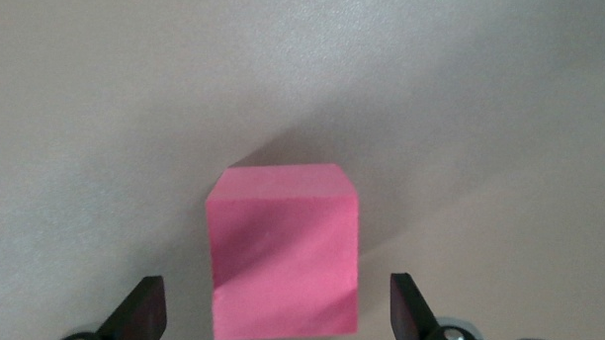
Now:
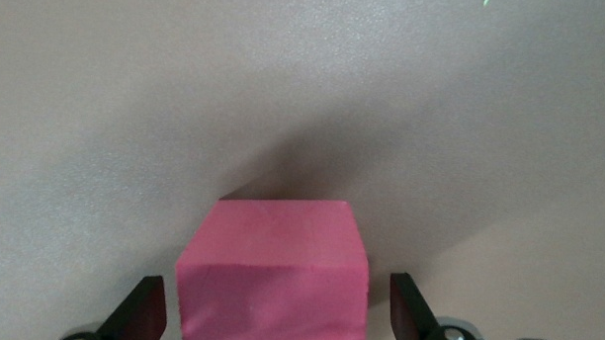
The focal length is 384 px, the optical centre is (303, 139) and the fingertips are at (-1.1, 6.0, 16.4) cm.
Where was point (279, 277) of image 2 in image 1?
[288, 208]
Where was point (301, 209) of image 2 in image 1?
[299, 169]
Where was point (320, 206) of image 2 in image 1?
[315, 166]
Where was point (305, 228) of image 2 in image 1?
[305, 178]
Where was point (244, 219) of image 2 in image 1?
[254, 177]
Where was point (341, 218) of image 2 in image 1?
[333, 172]
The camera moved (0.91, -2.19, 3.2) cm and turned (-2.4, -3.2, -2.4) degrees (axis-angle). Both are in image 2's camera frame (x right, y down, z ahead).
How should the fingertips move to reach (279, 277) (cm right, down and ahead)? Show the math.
In image 1: (288, 208)
Lens distortion: small
With the camera's turn undone = (288, 208) rotated by (2.4, 3.2, 2.4) degrees = (307, 191)
Shift in y = 191 - 277 = -86 px
Pixels from centre = 191 - 139 = 52 px
Depth = (focal length · move down - pixels from centre · move ahead) / shift = (384 · (-2.19) - 52 · 3.2) / (-86) = (-840.96 - 166.4) / (-86) = -1007.36 / (-86) = 11.7 cm
Right of the camera = (x - centre x) · depth / focal length = (279 - 303) · 11.7 / 384 = -0.7 cm
Down from the camera = (y - centre y) · depth / focal length = (277 - 139) · 11.7 / 384 = 4.2 cm
From the fingertips = (right, down, depth) - fingertips = (-0.7, 4.2, 11.7) - (-1.1, 6.0, 16.4) = (0.4, -1.8, -4.7) cm
Would the fingertips close on that exact spot? no
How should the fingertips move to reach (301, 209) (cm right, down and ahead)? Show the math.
In image 1: (299, 169)
Lens distortion: small
With the camera's turn undone = (299, 169) rotated by (2.4, 3.2, 2.4) degrees = (320, 153)
Shift in y = 153 - 209 = -56 px
Pixels from centre = 153 - 139 = 14 px
Depth = (focal length · move down - pixels from centre · move ahead) / shift = (384 · (-2.19) - 14 · 3.2) / (-56) = (-840.96 - 44.8) / (-56) = -885.76 / (-56) = 15.8 cm
Right of the camera = (x - centre x) · depth / focal length = (301 - 303) · 15.8 / 384 = -0.1 cm
Down from the camera = (y - centre y) · depth / focal length = (209 - 139) · 15.8 / 384 = 2.9 cm
From the fingertips = (right, down, depth) - fingertips = (-0.1, 2.9, 15.8) - (-1.1, 6.0, 16.4) = (1.0, -3.1, -0.6) cm
Would the fingertips close on that exact spot? no
